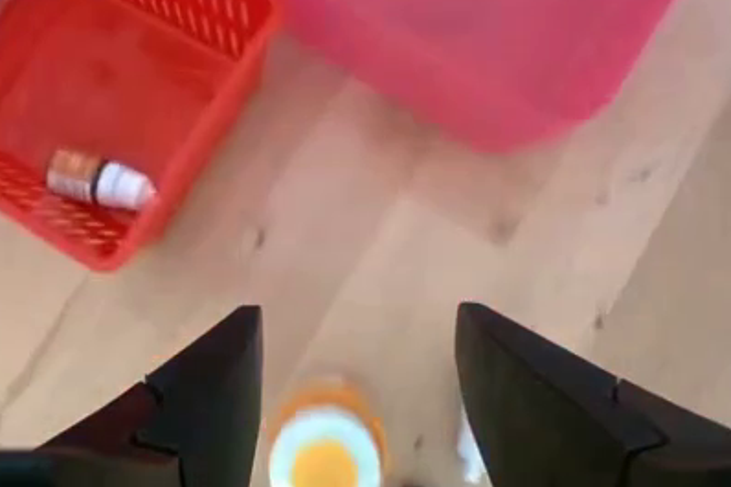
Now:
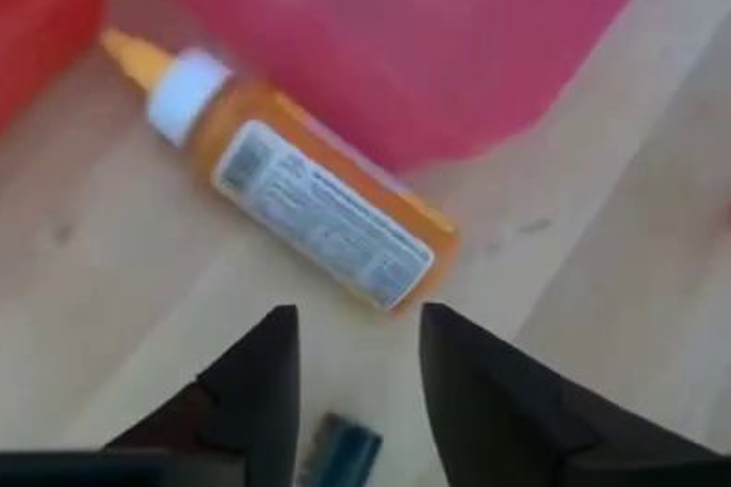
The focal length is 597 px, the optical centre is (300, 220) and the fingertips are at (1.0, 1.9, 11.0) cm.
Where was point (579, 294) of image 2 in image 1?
[687, 230]
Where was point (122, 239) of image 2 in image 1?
[302, 237]
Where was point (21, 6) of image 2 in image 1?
[221, 87]
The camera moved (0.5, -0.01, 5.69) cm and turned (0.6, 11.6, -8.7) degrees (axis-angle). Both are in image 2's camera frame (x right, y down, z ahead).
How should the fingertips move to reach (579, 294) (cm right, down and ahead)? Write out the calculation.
In image 1: (687, 230)
Lens distortion: small
With the camera's turn undone = (687, 230) rotated by (-0.6, -11.6, 8.7) degrees = (528, 279)
Shift in x = 528 - 579 = -51 px
Pixels from centre = 528 - 300 = 228 px
Depth = (focal length * move right - pixels from centre * move ahead) / shift = (597 * 0.5 - 228 * 5.69) / (-51) = (298.5 - 1297.32) / (-51) = -998.82 / (-51) = 19.6 cm
Right of the camera = (x - centre x) * depth / focal length = (579 - 300) * 19.6 / 597 = 9.2 cm
Down from the camera = (y - centre y) * depth / focal length = (294 - 220) * 19.6 / 597 = 2.4 cm
From the fingertips = (right, down, depth) - fingertips = (9.2, 2.4, 19.6) - (1.0, 1.9, 11.0) = (8.2, 0.5, 8.6) cm
Between the fingers? no
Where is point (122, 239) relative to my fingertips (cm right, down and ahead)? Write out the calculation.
In image 1: (302, 237)
Lens distortion: small
With the camera's turn undone = (302, 237) rotated by (-0.6, -11.6, 8.7) degrees = (177, 234)
Shift in x = 177 - 122 = 55 px
Pixels from centre = 177 - 300 = -123 px
Depth = (focal length * move right - pixels from centre * move ahead) / shift = (597 * 0.5 - (-123) * 5.69) / 55 = (298.5 - (-699.87)) / 55 = 998.37 / 55 = 18.2 cm
Right of the camera = (x - centre x) * depth / focal length = (122 - 300) * 18.2 / 597 = -5.4 cm
Down from the camera = (y - centre y) * depth / focal length = (239 - 220) * 18.2 / 597 = 0.6 cm
From the fingertips = (right, down, depth) - fingertips = (-5.4, 0.6, 18.2) - (1.0, 1.9, 11.0) = (-6.4, -1.3, 7.2) cm
Between the fingers? no
